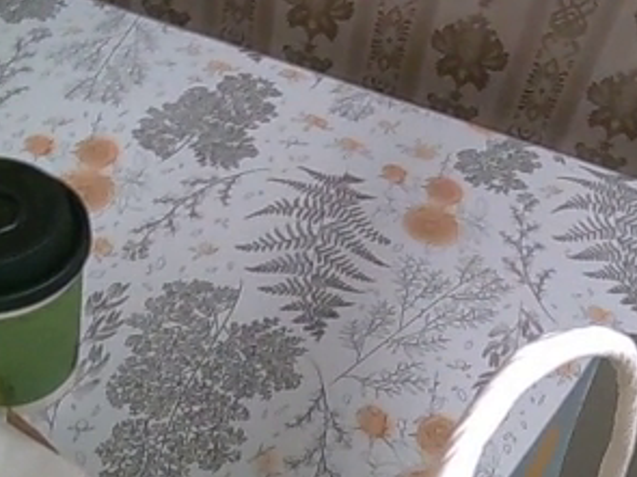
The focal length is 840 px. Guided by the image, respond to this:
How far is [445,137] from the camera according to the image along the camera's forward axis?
67.6cm

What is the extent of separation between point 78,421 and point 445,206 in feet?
0.991

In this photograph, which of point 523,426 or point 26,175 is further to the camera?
point 523,426

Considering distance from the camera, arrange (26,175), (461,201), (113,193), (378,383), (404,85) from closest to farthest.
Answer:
1. (26,175)
2. (378,383)
3. (113,193)
4. (461,201)
5. (404,85)

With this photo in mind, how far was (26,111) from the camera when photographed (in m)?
0.627

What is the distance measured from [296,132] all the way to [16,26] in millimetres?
245

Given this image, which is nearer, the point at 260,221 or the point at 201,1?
the point at 260,221

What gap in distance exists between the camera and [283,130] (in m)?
0.653

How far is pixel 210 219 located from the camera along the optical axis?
0.575 meters

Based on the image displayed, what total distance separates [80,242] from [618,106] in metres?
0.502

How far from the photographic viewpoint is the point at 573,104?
729 millimetres

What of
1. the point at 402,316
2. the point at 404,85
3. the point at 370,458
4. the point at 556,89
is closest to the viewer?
the point at 370,458

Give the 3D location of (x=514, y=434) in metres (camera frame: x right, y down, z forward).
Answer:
(0.115, 0.115, 0.480)

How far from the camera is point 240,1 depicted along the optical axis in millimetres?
779

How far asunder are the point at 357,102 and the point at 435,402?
0.956ft

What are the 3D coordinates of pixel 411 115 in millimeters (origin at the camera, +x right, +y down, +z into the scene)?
(77, -100, 691)

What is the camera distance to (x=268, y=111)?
2.193 feet

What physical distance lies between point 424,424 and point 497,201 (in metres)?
0.216

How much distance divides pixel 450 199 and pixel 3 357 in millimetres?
342

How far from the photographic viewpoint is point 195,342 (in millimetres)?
500

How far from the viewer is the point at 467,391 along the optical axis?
49.9 centimetres

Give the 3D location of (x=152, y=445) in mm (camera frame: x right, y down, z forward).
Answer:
(-88, 110, 447)

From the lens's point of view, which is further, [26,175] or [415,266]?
[415,266]
